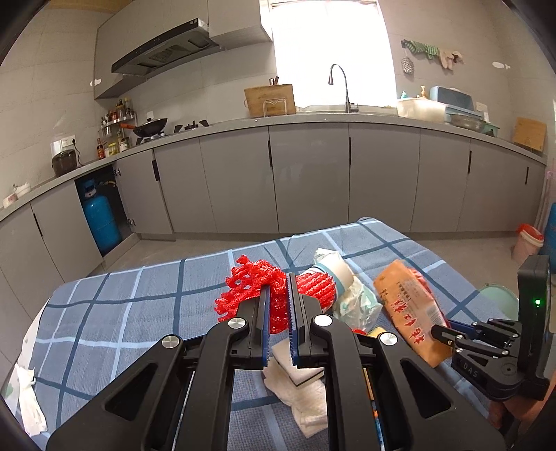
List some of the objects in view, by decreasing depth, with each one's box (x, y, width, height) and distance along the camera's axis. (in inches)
black frying pan: [133, 118, 34, 20]; 53.9 in
wooden cutting board: [244, 84, 52, 33]; 53.4 in
metal faucet: [328, 63, 31, 50]; 51.1 in
blue gas cylinder: [83, 181, 39, 73]; 50.3 in
white tape roll: [314, 253, 40, 44]; 10.0 in
crumpled plastic bag: [314, 248, 69, 85]; 9.3 in
white cloth: [263, 358, 64, 80]; 6.1 in

